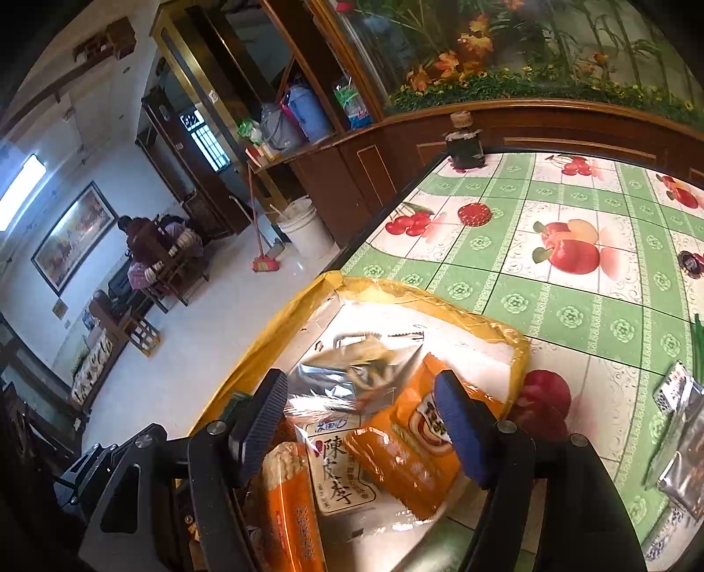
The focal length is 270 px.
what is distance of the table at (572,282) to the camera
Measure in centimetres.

~17.5 cm

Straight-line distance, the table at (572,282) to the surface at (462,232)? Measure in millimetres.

~132 mm

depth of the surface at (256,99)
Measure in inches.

~57.5 in

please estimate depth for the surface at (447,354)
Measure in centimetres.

~18.5 cm

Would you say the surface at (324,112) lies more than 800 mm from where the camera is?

yep

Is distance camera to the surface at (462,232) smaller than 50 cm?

yep

